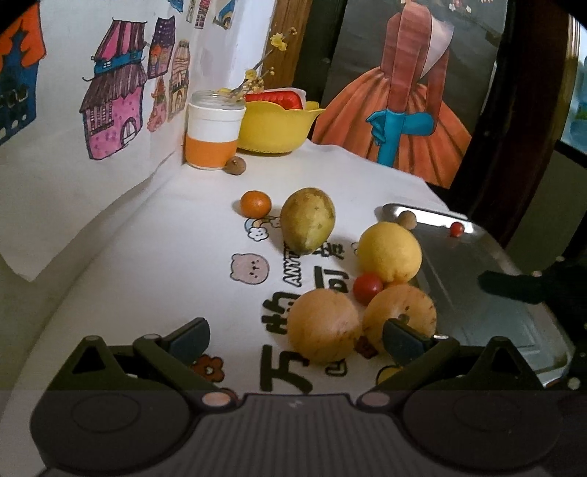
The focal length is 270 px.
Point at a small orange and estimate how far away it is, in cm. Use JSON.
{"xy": [256, 203], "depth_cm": 27.4}
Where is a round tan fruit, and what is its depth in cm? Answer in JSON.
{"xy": [323, 325], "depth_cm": 14.8}
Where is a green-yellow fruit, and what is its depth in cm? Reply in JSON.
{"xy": [308, 220], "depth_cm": 23.1}
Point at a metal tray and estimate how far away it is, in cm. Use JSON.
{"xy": [477, 301], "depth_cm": 25.2}
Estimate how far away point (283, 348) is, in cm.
16.8
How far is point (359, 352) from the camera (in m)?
0.176
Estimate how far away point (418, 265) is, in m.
0.222
